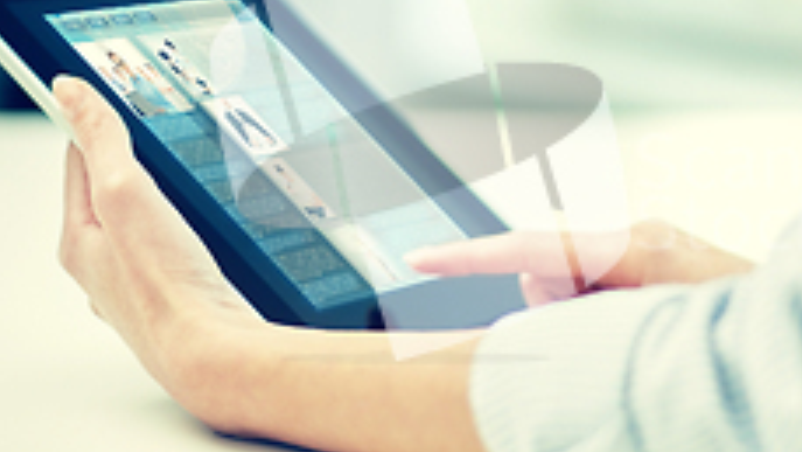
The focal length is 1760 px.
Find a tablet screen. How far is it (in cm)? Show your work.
Location: (264, 141)
Opposite edges: (99, 8), (422, 278)
Apparent size = sqrt((422 - 99)^2 + (278 - 8)^2) = 421 px
Physical size ≈ 16.7 cm
Depth = focal length * physical size / apparent size = 1760 * 16.7 / 421 = 69.8 cm
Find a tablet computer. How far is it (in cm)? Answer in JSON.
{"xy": [243, 131], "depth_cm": 69.8}
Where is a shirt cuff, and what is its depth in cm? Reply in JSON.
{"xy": [576, 415], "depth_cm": 55.7}
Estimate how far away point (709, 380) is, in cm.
53.9
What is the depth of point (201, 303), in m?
0.644
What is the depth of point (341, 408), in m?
0.605
